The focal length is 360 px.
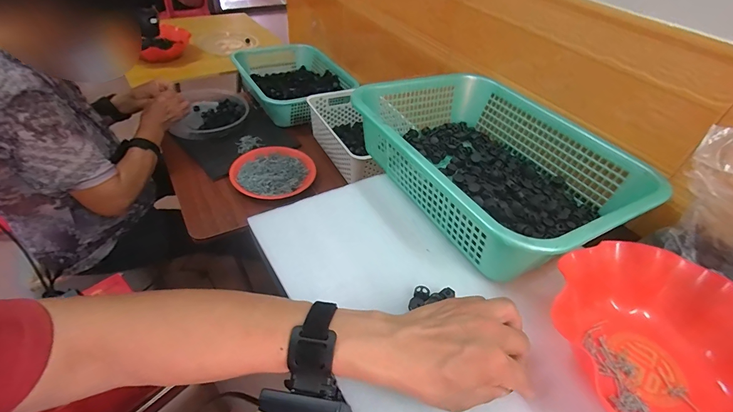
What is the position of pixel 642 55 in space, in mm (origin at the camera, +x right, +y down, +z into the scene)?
(378, -206, 491)

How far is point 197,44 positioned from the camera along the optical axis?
1329 mm

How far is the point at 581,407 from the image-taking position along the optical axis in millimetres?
336

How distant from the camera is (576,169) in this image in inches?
21.96

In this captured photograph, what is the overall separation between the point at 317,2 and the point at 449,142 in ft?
3.748

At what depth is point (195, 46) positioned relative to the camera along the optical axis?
1.323 meters

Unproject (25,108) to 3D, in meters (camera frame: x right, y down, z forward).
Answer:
(-0.557, -0.159, 0.587)

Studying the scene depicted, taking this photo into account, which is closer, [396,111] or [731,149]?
[731,149]

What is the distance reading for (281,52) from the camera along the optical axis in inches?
50.45

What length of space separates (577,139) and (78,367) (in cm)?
65.1

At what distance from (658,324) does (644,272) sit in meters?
0.057

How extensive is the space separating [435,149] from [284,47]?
3.026 ft

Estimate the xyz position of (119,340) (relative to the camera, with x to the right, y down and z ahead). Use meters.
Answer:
(-0.182, 0.099, 0.264)

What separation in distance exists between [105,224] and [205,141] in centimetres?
29.8

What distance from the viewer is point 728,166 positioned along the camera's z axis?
16.03 inches

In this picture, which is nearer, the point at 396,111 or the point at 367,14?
the point at 396,111

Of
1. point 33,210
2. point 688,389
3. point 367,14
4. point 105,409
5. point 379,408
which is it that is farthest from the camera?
point 367,14

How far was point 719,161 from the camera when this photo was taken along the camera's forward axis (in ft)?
1.355

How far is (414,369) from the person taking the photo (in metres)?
0.276

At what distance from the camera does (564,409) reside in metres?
0.334

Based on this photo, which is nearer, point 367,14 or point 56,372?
point 56,372

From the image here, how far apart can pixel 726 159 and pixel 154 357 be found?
2.006ft

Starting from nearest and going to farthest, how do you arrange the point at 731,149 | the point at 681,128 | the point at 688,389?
the point at 688,389 < the point at 731,149 < the point at 681,128
